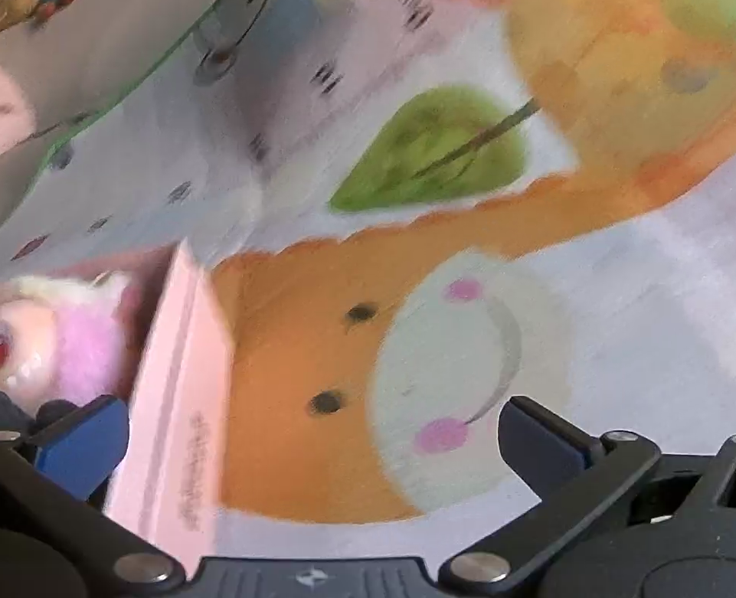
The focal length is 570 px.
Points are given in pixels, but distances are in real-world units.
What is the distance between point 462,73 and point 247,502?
0.354m

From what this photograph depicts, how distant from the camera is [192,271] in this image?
0.242 metres

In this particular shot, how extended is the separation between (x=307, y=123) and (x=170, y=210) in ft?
0.517

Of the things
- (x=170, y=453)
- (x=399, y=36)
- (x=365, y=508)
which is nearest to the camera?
(x=170, y=453)

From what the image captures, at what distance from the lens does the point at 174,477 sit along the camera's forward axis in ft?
0.565

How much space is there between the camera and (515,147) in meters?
0.394

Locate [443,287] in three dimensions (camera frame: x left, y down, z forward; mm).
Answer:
(-38, -6, 288)

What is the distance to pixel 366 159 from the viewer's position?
1.490 ft

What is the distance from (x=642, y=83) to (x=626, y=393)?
251 mm

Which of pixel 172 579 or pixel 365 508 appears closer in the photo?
pixel 172 579

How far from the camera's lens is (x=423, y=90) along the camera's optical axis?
1.435 ft

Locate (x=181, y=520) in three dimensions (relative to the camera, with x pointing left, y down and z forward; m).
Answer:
(0.059, 0.072, 0.170)

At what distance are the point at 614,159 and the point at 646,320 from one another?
155 millimetres

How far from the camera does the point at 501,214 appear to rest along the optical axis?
13.17 inches

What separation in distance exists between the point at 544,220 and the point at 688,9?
0.217 m

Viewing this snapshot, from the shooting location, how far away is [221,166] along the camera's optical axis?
1.789 ft

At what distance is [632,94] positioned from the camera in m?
0.356

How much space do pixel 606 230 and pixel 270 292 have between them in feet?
0.623

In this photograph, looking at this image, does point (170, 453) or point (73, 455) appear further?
point (170, 453)

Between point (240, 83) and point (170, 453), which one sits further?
point (240, 83)

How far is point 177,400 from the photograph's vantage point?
193mm

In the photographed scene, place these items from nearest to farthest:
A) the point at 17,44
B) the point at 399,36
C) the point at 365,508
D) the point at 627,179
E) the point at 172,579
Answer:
1. the point at 172,579
2. the point at 365,508
3. the point at 627,179
4. the point at 399,36
5. the point at 17,44

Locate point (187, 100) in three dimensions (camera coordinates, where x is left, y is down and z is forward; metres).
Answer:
(0.205, -0.228, 0.610)
